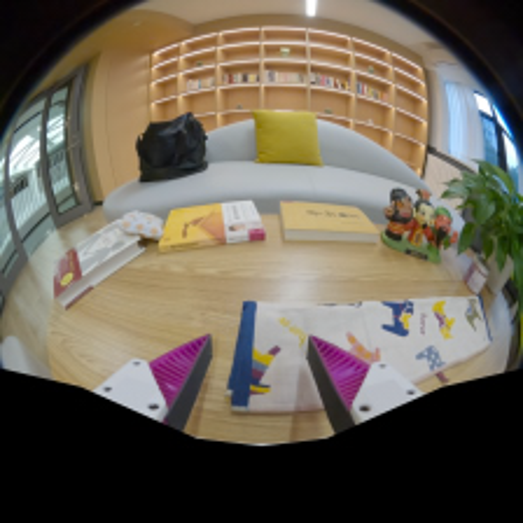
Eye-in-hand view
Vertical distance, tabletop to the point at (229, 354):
0.0 cm
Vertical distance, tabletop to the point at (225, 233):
1.7 cm
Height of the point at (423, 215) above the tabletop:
9.0 cm
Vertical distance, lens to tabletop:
21.6 cm
